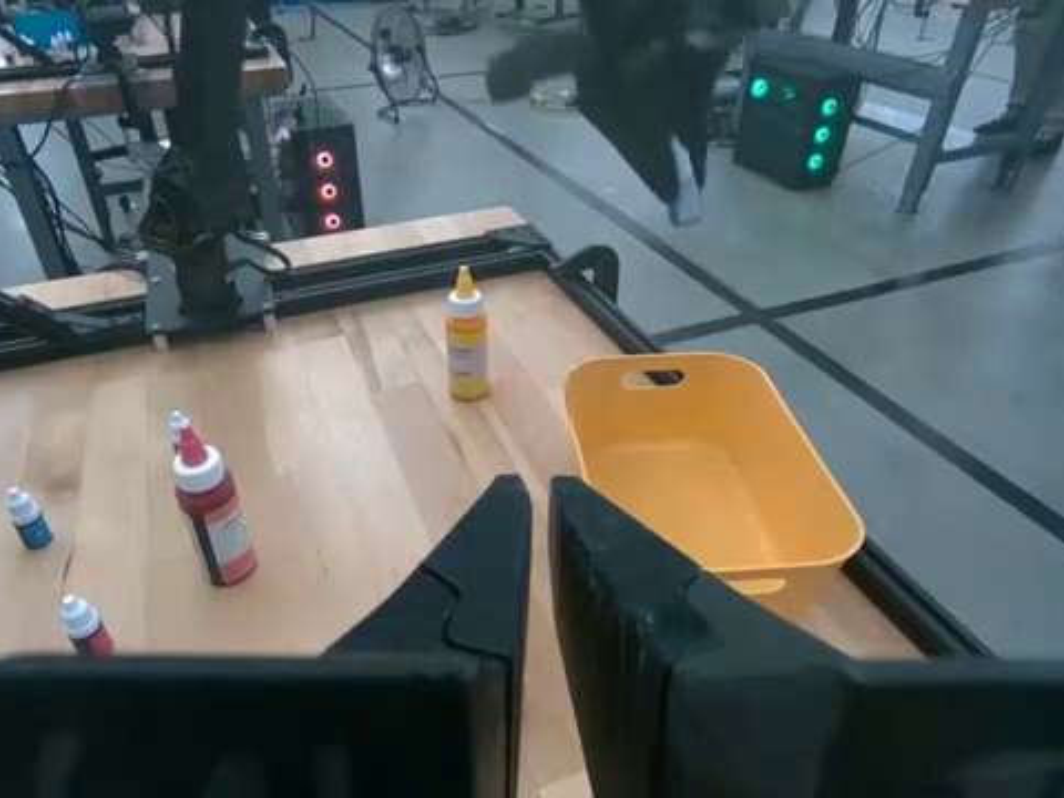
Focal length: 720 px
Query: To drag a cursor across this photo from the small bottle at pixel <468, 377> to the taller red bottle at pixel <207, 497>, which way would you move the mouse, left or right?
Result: Left.
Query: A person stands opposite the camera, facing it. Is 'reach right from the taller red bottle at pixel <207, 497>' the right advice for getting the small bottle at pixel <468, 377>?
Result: No.
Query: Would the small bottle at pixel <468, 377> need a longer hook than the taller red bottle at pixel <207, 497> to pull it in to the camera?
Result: Yes.
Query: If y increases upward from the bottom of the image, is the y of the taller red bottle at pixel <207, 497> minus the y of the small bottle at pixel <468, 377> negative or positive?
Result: Negative.
